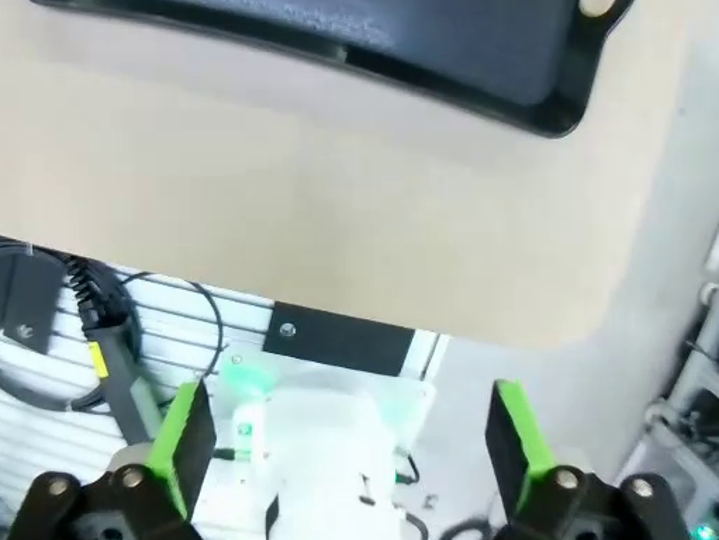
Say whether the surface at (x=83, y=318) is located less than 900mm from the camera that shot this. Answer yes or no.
Yes.

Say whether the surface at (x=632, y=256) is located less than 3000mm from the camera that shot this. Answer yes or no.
Yes.

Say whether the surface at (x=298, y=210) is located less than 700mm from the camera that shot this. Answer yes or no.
Yes.

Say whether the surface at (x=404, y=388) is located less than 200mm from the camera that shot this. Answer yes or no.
No.

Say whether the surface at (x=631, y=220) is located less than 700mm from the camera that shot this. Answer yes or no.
Yes.

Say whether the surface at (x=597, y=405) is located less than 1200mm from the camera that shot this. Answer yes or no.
No.

